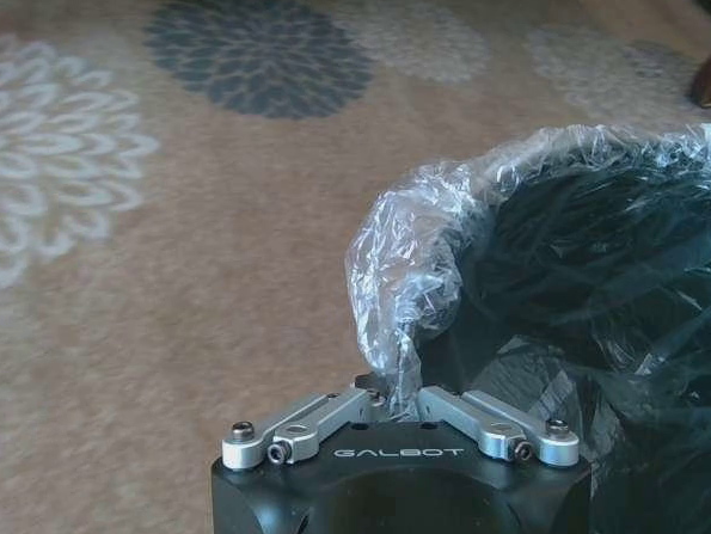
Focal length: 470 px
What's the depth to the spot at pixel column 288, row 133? It's about 703 mm away.
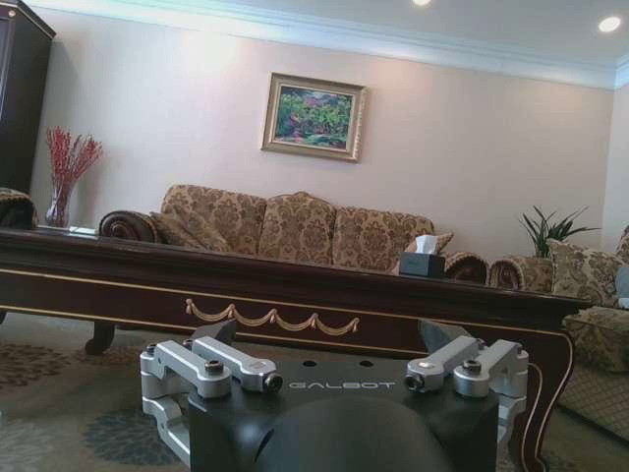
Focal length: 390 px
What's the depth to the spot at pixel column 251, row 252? It's about 2704 mm away.
